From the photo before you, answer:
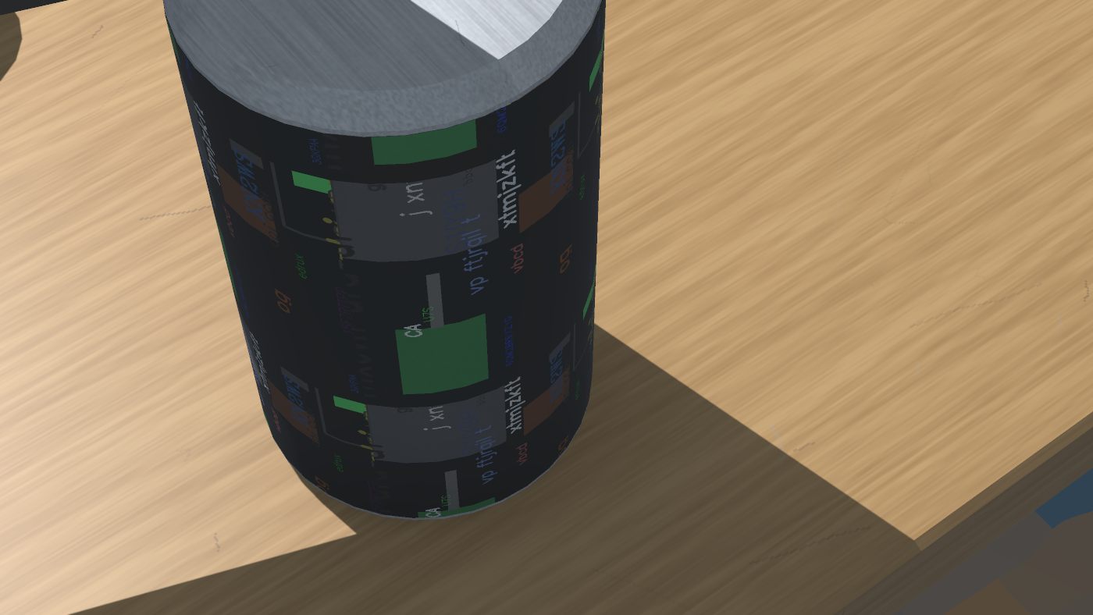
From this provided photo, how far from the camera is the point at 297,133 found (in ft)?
0.840

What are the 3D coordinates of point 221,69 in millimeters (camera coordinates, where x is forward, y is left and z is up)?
(258, 46, 33)

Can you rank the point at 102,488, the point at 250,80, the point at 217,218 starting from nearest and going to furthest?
the point at 250,80, the point at 217,218, the point at 102,488

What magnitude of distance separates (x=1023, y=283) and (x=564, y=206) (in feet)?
0.443

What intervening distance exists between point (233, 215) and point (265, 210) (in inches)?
0.52

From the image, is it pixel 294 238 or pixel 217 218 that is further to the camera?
pixel 217 218

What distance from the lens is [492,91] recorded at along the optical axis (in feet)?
0.838

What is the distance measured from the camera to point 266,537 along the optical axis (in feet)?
1.146

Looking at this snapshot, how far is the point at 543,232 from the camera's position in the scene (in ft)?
0.946

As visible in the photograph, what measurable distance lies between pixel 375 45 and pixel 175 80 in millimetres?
170

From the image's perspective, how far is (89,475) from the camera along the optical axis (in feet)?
1.171

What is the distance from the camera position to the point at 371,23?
0.259 meters

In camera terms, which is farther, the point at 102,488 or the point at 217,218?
the point at 102,488

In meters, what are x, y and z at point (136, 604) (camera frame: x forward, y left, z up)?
(0.341, 0.077, -0.055)

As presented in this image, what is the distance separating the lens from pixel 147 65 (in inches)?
16.45

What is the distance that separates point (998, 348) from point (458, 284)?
138 millimetres

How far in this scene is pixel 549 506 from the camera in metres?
0.353
